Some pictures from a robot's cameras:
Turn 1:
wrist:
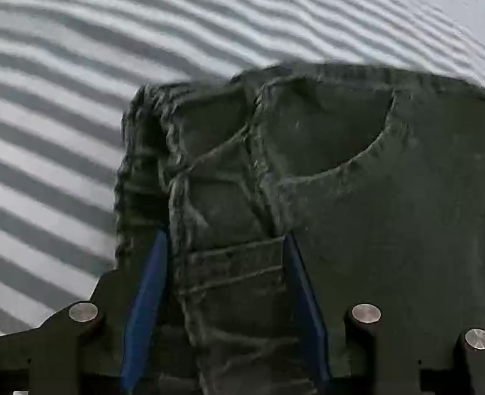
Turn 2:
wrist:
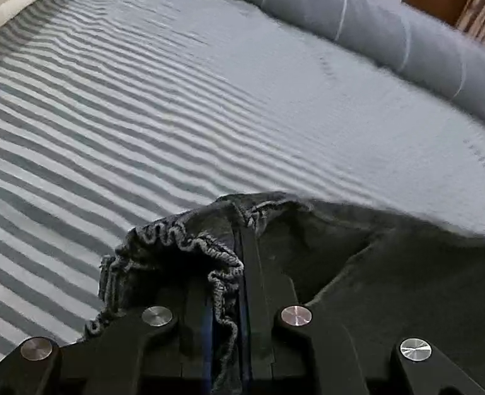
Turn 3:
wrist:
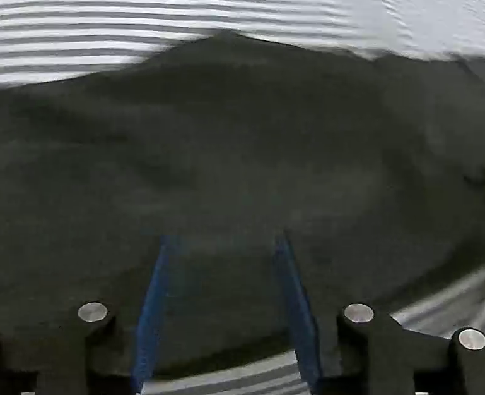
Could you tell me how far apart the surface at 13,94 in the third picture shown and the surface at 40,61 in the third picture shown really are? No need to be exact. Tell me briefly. The distance is about 5 centimeters.
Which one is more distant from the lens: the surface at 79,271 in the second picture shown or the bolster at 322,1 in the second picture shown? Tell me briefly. The more distant is the bolster at 322,1 in the second picture shown.
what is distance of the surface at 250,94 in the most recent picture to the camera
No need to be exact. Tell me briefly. 30 centimeters or so.
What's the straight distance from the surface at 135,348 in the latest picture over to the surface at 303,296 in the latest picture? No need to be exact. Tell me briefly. 4 centimeters or so.
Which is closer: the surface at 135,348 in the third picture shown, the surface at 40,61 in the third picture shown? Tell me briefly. I'd say the surface at 135,348 in the third picture shown.
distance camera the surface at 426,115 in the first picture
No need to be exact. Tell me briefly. I'd estimate 22 centimeters.
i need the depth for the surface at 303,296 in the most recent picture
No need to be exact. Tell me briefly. 9 centimeters, roughly.
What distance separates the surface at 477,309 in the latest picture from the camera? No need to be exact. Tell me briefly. It's about 30 centimeters away.
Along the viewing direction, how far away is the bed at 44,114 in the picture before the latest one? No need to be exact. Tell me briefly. Maybe 28 centimeters.
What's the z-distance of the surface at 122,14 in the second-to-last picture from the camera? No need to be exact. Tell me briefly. The depth is 48 centimeters.
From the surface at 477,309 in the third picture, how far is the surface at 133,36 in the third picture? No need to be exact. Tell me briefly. Around 39 centimeters.
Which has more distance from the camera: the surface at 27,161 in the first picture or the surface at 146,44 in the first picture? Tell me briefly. The surface at 146,44 in the first picture is deeper.
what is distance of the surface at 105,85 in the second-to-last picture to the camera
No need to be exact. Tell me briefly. I'd say 34 centimeters.
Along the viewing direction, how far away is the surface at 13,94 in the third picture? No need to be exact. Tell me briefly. It's roughly 23 centimeters from the lens.
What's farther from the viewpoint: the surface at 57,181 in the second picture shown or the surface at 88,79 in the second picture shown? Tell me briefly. The surface at 88,79 in the second picture shown, I'd say.
